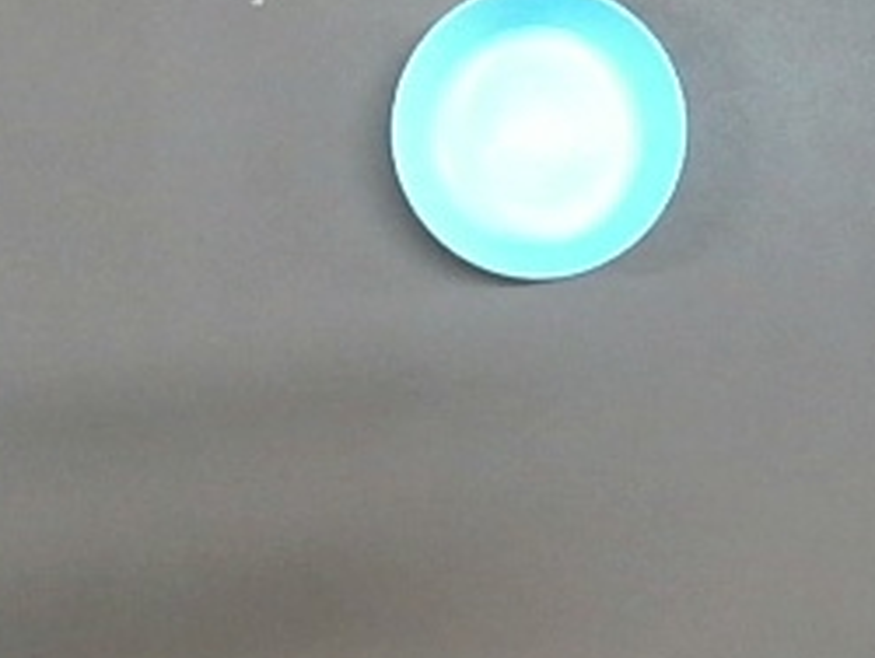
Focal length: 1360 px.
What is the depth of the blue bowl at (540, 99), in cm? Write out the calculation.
Physical size ≈ 12.3 cm
Opposite edges: (393, 131), (684, 131)
Size in pixels = 684 - 393 = 291 px
Distance from the camera = focal length * physical size / size in pixels = 1360 * 12.3 / 291 = 57.5 cm
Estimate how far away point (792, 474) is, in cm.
60.9
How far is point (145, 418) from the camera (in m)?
0.613
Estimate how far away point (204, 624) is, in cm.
62.3
